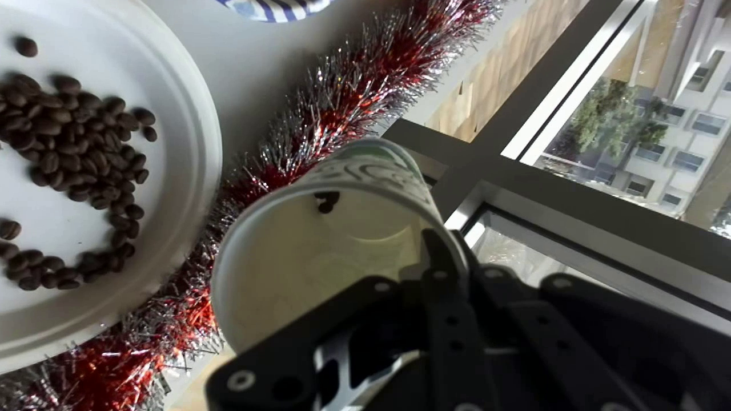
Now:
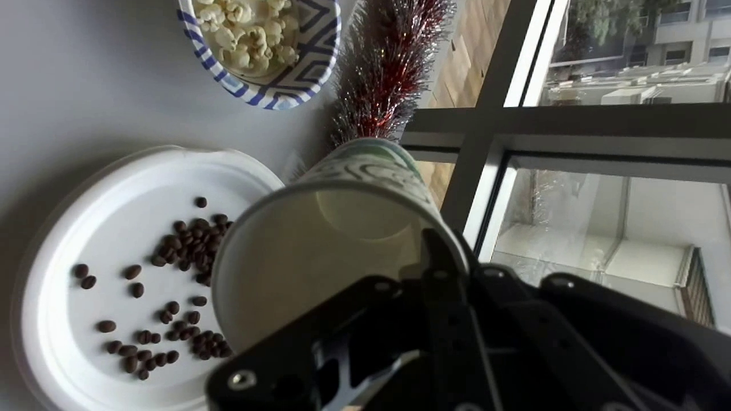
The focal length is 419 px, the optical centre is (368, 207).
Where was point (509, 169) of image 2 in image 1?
[479, 224]
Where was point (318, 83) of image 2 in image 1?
[305, 4]
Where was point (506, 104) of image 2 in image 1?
[503, 152]
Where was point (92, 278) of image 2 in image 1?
out of view
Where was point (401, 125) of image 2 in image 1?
[387, 119]
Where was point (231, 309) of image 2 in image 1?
moved
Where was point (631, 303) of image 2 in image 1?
on the gripper
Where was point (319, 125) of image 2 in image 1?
[287, 72]
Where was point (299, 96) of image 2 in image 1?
[271, 5]
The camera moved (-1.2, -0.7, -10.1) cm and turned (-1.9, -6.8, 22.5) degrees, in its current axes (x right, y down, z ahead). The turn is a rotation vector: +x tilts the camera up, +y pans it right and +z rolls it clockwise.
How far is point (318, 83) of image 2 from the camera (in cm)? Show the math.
In image 1: (305, 4)
Lens distortion: small
Without the rotation = (305, 4) rotated by (1.9, 6.8, -22.5) degrees = (279, 22)
Disparity in y = 22 - 83 = -61 px
Pixels from centre = 22 - 207 = -185 px
Depth = (focal length * move down - pixels from centre * move ahead) / disparity = (419 * (-0.7) - (-185) * (-10.1)) / (-61) = (-293.3 - 1868.5) / (-61) = -2161.8 / (-61) = 35.4 cm
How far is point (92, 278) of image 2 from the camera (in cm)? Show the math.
In image 1: out of view, so can't triangulate
Estimated depth ~ 27.2 cm
